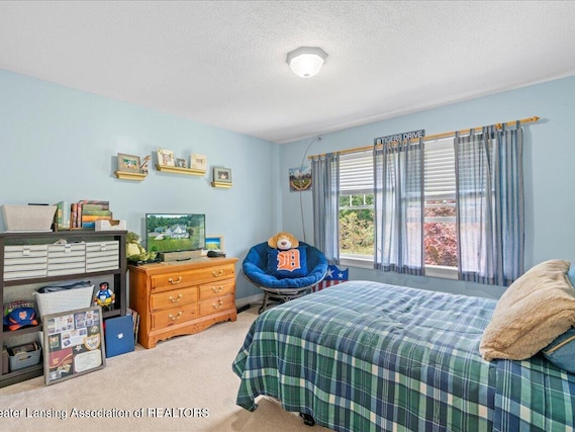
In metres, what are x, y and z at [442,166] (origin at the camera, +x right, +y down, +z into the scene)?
(1.69, -0.54, 3.41)

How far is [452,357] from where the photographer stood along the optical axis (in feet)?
4.32

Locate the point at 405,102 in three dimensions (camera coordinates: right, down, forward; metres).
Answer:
(1.27, -1.22, 3.33)

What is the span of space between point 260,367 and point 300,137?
356 cm

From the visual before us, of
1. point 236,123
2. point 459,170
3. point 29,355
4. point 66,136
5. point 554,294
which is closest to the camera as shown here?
point 554,294

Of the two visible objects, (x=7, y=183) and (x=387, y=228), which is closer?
(x=7, y=183)

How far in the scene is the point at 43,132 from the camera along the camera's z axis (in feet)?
8.57

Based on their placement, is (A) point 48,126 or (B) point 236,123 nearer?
(A) point 48,126

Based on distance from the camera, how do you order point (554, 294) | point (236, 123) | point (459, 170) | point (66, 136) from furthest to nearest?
point (236, 123), point (459, 170), point (66, 136), point (554, 294)

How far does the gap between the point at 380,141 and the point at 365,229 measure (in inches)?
45.1

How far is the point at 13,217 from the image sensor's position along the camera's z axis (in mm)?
2226

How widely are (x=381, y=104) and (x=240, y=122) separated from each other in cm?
172

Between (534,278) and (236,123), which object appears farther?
(236,123)

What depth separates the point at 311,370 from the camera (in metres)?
1.65

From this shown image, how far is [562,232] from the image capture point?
9.13 ft

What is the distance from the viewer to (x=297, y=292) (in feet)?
12.2

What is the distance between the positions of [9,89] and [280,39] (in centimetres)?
230

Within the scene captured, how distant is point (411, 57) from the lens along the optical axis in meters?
2.38

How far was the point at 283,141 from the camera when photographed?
488 centimetres

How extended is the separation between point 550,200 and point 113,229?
3962mm

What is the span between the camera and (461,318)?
70.1 inches

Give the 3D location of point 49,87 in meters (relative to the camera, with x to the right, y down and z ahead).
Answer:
(-2.14, -1.15, 2.63)

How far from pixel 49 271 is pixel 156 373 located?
1.20m
